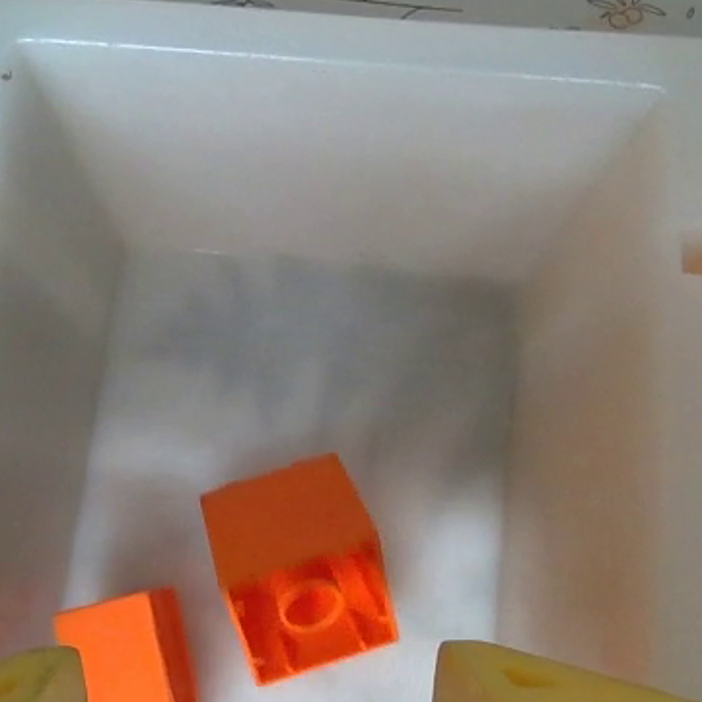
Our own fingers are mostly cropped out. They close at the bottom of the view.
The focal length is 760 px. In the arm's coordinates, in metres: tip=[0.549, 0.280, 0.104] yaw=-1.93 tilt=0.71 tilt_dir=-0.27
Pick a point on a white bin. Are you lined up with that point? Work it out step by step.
White bin: at (343, 70)
Spot straight below the gripper: (281, 647)
Error right in the image ~ 0.015 m
Error up in the image ~ 0.090 m
Image right, in the arm's axes = (cos(yaw), sin(yaw)) = (cos(-1.93), sin(-1.93)) = (-0.352, -0.936)
Image up, in the arm's axes = (-sin(yaw), cos(yaw)) = (0.936, -0.352)
Move = error right * image right + error up * image up = 0.015 * (-0.352, -0.936) + 0.090 * (0.936, -0.352) = (0.079, -0.046) m
Goal = tip + move = (0.549, 0.280) + (0.079, -0.046) = (0.628, 0.234) m
Distance to move = sqrt(0.079**2 + (-0.046)**2) = 0.091 m
Lined up (within 0.02 m)? 0.091 >= 0.02, so no
